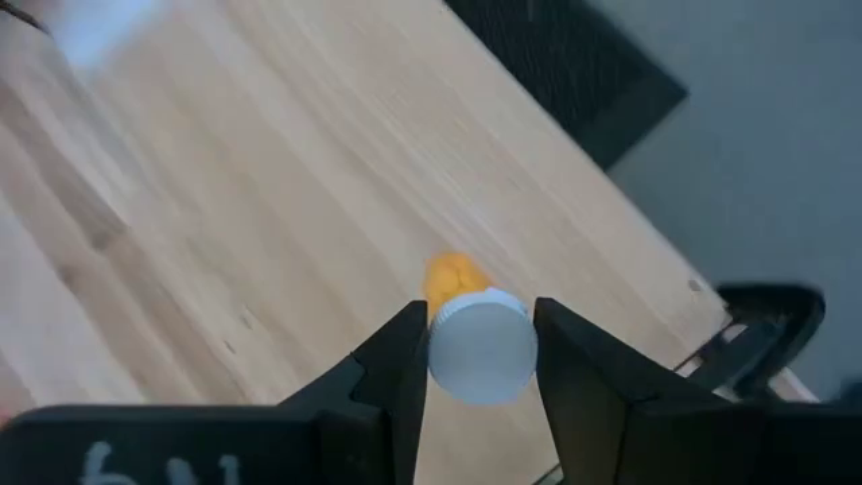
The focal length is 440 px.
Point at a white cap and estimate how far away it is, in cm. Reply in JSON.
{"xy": [482, 345], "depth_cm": 9.9}
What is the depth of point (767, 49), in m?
0.963
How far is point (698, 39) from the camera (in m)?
0.979
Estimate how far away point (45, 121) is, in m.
0.433
